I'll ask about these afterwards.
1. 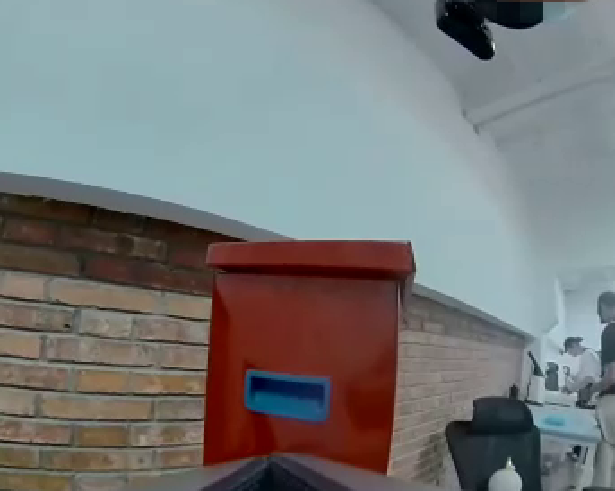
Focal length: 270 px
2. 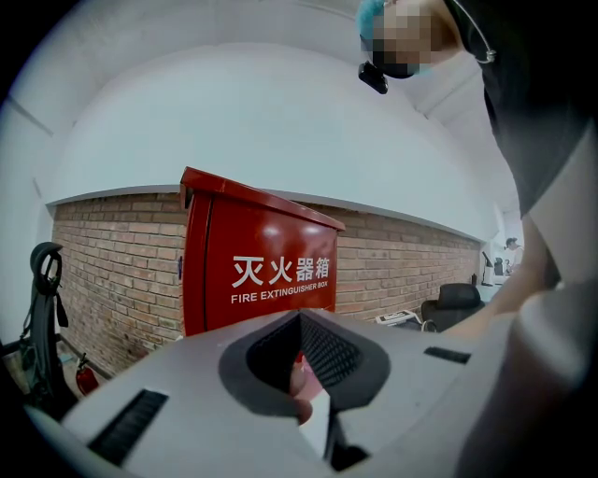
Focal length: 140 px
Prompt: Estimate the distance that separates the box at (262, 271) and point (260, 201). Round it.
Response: 10 cm

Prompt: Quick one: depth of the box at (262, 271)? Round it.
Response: 20 cm

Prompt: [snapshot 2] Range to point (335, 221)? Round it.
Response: 34 cm

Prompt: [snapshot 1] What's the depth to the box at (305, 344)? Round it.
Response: 22 cm

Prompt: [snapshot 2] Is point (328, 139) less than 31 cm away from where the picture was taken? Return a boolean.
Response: False

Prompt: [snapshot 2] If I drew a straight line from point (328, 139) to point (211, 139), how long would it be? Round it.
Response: 55 cm

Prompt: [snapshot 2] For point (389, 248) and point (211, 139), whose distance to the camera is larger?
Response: Point (389, 248)

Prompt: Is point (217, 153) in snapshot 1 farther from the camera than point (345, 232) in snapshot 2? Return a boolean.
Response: False

